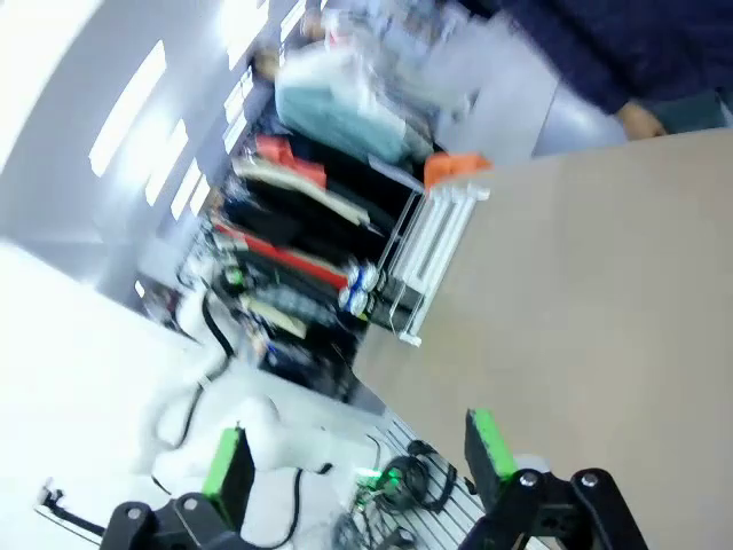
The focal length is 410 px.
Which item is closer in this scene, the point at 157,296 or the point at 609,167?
the point at 609,167

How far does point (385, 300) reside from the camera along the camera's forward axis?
899 mm

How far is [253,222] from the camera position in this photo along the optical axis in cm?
177.6

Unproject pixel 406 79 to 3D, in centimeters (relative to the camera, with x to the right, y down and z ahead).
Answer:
(33.6, -176.2, 329.1)

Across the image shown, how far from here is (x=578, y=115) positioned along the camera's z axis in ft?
6.535

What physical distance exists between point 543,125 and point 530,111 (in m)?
0.291

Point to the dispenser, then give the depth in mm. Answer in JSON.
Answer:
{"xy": [435, 235], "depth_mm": 1010}

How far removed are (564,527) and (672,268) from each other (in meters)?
0.469

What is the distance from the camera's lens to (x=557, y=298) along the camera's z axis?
0.585 m

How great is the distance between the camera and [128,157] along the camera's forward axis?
9.684 feet

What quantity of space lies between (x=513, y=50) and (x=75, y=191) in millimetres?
3838

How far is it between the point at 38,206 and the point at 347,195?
2169 millimetres

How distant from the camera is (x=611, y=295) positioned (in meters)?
0.494

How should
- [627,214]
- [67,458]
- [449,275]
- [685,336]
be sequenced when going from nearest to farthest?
1. [685,336]
2. [627,214]
3. [449,275]
4. [67,458]

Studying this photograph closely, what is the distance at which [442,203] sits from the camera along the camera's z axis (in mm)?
1051

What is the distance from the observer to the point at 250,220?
1771 millimetres

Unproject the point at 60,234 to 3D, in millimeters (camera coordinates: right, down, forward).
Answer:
(-2320, -369, 2515)

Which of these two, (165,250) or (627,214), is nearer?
(627,214)
